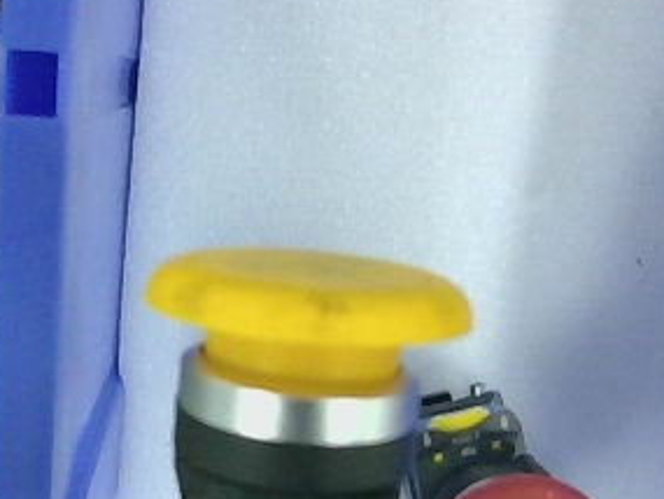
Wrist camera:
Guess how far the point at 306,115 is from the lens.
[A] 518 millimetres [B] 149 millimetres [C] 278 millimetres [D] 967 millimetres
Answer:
C
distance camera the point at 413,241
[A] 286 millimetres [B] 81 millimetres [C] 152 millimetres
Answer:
A
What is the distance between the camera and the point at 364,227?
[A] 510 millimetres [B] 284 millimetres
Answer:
B
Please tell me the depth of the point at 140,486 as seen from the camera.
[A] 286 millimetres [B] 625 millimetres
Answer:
A
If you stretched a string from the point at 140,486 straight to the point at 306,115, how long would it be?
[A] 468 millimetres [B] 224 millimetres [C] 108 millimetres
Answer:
C
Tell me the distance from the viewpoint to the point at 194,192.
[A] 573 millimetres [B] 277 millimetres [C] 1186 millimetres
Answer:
B
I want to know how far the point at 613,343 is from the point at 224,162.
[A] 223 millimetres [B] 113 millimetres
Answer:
B
